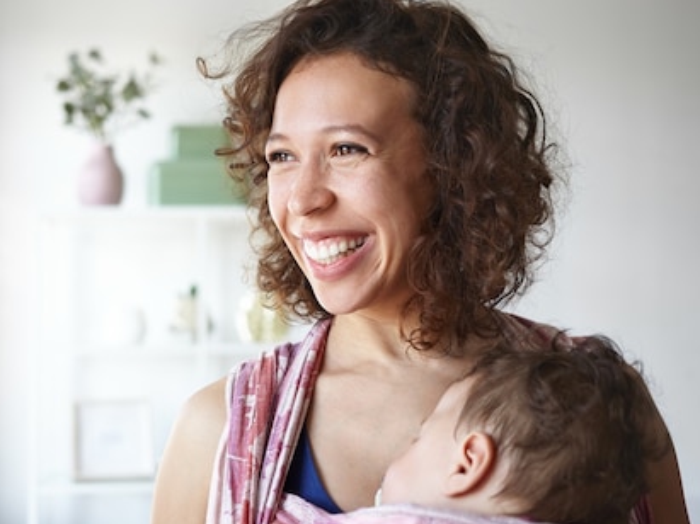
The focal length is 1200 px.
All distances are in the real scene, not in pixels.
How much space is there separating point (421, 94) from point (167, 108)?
2.96 m

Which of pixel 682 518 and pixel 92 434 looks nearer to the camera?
pixel 682 518

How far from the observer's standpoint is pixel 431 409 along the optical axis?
1273 millimetres

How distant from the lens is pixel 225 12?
4128 mm

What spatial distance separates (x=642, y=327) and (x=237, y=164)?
3.02m

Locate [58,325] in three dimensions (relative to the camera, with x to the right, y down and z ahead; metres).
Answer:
(-0.98, 0.21, 4.01)

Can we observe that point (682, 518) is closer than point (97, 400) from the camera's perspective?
Yes

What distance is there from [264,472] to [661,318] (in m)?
3.27

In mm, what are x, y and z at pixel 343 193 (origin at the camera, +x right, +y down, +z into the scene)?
(-7, -69, 1205)

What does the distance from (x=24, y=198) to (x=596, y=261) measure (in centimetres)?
198

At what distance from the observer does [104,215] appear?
12.3ft

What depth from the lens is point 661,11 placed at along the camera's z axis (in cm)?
432

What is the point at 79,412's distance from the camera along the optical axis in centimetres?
387

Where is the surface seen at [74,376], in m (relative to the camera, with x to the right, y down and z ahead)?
(-0.93, 0.39, 4.04)

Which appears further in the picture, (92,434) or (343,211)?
(92,434)

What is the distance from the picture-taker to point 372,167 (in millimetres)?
1205

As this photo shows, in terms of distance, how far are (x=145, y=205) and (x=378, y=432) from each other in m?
2.94

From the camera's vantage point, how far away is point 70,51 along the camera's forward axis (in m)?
4.08

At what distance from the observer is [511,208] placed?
129 centimetres

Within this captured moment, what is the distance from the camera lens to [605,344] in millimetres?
1271

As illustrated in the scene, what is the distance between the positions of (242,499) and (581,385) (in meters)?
0.35
